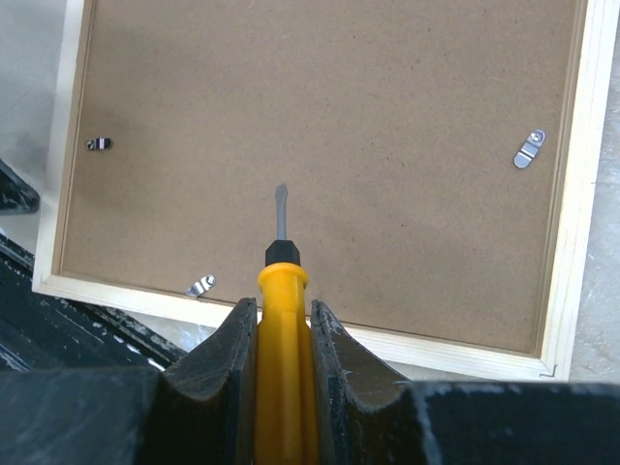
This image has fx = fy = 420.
**Question:** distance from camera to the point at x=220, y=356?
**Answer:** The camera's distance to the point at x=220, y=356 comes out to 9.0 cm.

**Question:** distance from camera to the point at x=217, y=201?
**Answer:** The camera's distance to the point at x=217, y=201 comes out to 26.6 cm.

**Question:** distance from camera to the point at x=31, y=120?
**Answer:** The camera's distance to the point at x=31, y=120 comes out to 31.1 cm.

**Question:** distance from camera to the point at x=9, y=52?
**Answer:** The camera's distance to the point at x=9, y=52 comes out to 31.7 cm.

**Question:** distance from camera to the point at x=408, y=232?
**Answer:** The camera's distance to the point at x=408, y=232 comes out to 24.2 cm.

